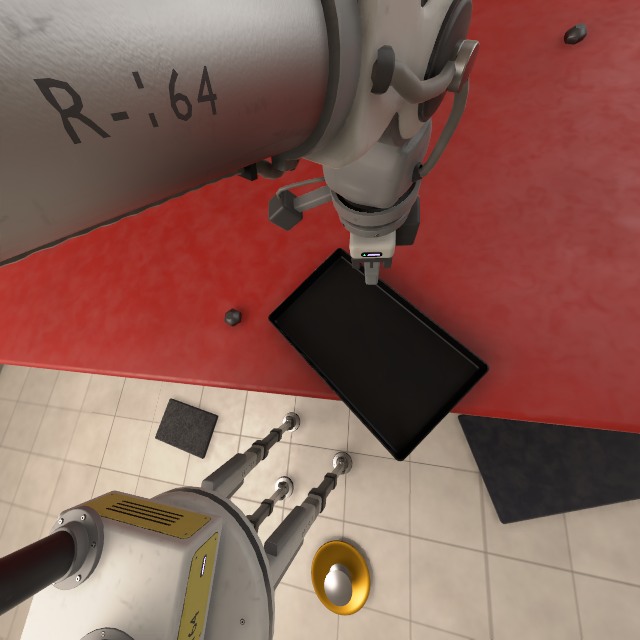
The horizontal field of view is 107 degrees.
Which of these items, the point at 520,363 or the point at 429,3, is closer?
the point at 429,3

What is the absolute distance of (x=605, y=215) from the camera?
44.8 centimetres

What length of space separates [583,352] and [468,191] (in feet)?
1.237

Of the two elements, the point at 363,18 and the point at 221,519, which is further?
the point at 221,519

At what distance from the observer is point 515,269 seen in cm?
45.6

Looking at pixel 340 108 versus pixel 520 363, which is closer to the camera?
pixel 340 108

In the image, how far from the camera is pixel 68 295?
0.686 metres

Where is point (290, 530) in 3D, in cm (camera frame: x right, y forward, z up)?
(-6.9, 55.5, -49.5)

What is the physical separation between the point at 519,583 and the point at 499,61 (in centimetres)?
177.8

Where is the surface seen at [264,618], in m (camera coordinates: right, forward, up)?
(-0.082, 0.347, -0.439)

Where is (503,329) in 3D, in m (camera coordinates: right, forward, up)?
(0.337, 0.433, -0.017)

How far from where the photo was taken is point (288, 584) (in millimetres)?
1101

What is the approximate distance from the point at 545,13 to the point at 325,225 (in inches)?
31.15

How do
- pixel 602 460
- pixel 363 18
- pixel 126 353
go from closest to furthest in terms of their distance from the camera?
pixel 363 18 < pixel 126 353 < pixel 602 460

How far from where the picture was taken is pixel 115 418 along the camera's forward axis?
1.517 meters

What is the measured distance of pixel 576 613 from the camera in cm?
89.4

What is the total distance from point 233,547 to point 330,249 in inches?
22.66

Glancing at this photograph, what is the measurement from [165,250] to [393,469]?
4.250 ft

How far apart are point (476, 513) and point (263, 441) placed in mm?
989

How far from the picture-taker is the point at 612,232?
438 mm

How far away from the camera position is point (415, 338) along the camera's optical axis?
457 millimetres

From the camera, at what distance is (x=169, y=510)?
36.4 centimetres

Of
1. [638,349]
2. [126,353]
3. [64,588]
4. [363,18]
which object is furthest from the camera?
[126,353]
